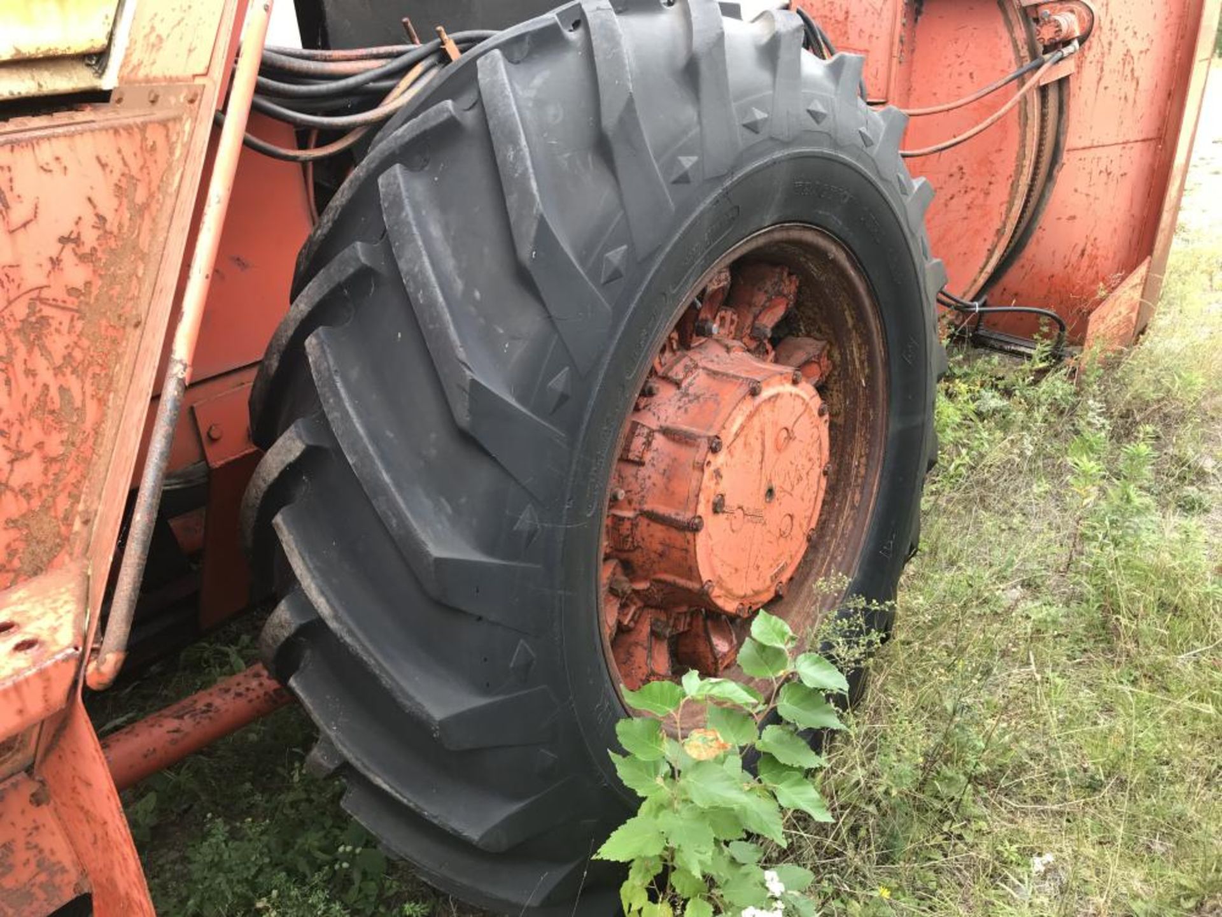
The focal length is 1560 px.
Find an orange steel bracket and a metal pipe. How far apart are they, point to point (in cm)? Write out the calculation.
Orange steel bracket: pixel (225, 502), depth ≈ 288.1 cm
Metal pipe: pixel (192, 724), depth ≈ 276.2 cm
Gap across the image ≈ 39.1 cm
Depth gap = 288.1 - 276.2 = 11.9 cm
Distance = √(gap across the image² + depth gap²) = √(39.1² + 11.9²) = 40.9 cm
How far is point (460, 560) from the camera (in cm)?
232.2
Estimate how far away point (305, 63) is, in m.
2.602
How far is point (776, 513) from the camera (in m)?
3.000
